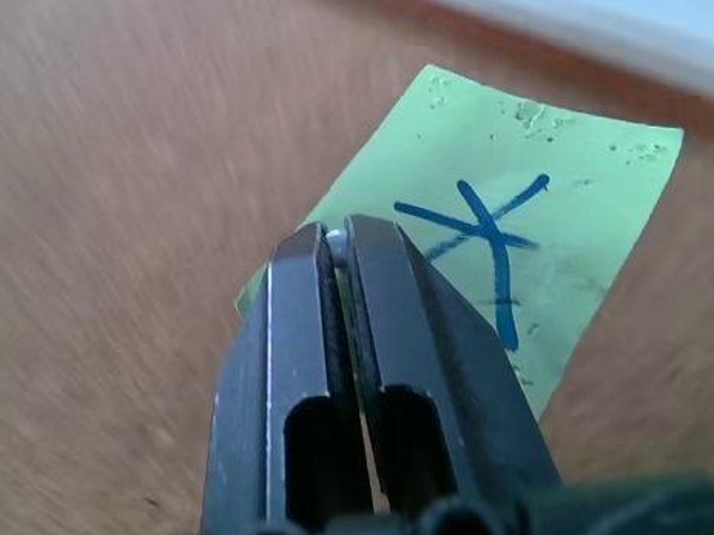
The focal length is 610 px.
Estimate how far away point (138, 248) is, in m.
0.19
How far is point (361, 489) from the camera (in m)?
0.06
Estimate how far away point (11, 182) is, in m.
0.21
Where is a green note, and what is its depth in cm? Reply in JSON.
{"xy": [563, 184], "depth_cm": 16.0}
